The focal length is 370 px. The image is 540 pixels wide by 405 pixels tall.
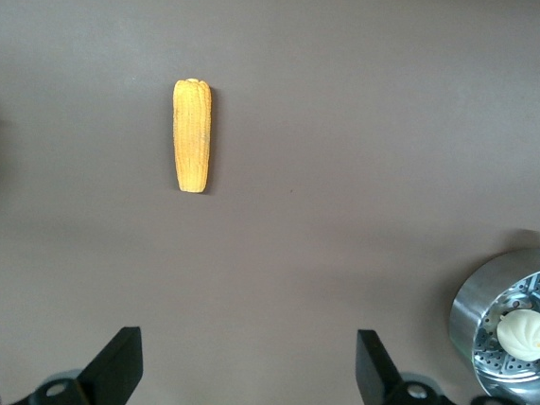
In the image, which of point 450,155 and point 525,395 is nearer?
point 450,155

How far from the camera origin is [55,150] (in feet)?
1.80

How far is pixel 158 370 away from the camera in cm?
61.9

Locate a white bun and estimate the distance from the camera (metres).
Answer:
(526, 333), 0.546 metres

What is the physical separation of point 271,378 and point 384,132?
443 mm

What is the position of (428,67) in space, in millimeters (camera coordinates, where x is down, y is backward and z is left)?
(-191, -512, -225)

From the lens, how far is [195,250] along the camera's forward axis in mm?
575

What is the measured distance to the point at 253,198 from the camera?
556 millimetres

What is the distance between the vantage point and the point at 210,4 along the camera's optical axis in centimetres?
50.3

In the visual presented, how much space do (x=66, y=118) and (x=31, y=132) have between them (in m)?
0.06

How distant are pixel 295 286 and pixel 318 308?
5.3 centimetres

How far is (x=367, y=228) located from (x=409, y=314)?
165mm

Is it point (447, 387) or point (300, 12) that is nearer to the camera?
point (300, 12)

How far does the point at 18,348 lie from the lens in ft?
2.03

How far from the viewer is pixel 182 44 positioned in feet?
1.69

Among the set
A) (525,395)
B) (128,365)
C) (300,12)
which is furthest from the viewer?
(525,395)

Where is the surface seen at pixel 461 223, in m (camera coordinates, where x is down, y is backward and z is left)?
(0.033, -0.556, -0.296)

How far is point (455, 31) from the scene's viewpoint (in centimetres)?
50.1
